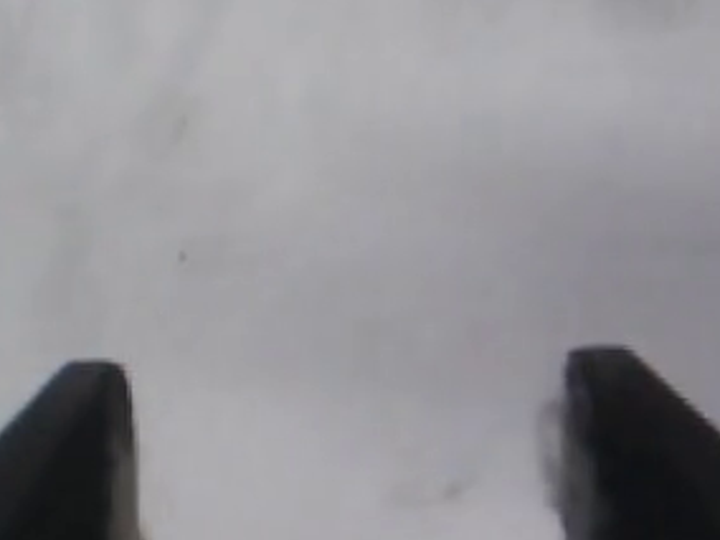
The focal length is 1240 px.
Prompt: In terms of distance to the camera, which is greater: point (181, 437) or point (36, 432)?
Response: Point (181, 437).

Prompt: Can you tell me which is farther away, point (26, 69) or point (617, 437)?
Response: Point (26, 69).

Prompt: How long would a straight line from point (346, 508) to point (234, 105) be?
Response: Approx. 6.6 cm.

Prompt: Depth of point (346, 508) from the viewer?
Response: Approx. 20.5 cm.

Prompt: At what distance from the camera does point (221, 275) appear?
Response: Approx. 19.7 cm.

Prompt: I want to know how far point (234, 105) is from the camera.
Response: Approx. 19.1 cm.

